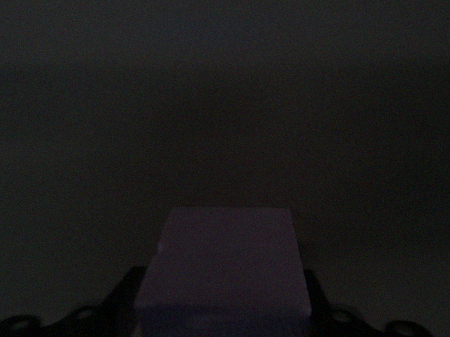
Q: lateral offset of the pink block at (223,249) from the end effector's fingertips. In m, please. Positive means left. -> -0.003
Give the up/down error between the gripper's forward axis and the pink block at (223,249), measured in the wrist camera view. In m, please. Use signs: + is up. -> 0.035
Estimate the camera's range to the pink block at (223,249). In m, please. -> 0.125
